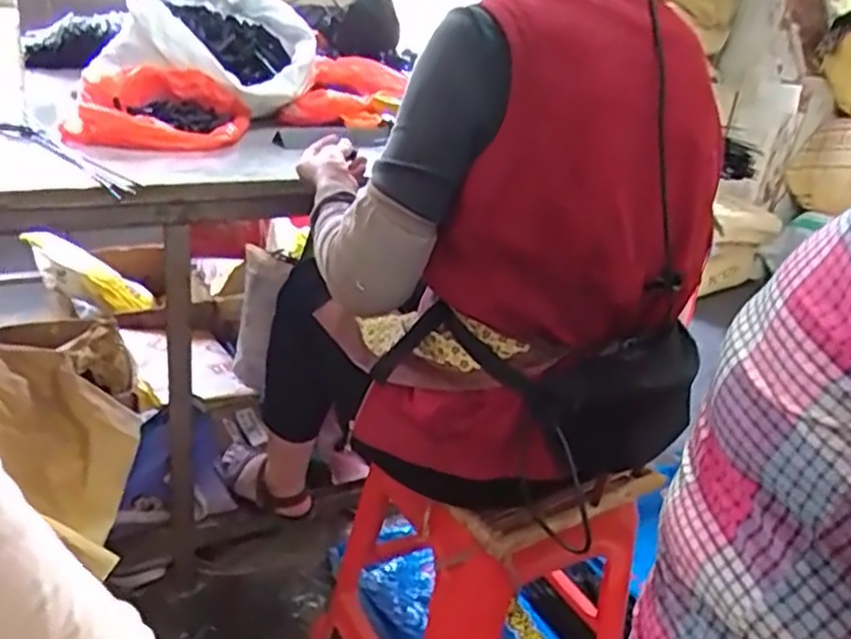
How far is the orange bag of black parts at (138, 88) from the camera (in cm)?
121.2
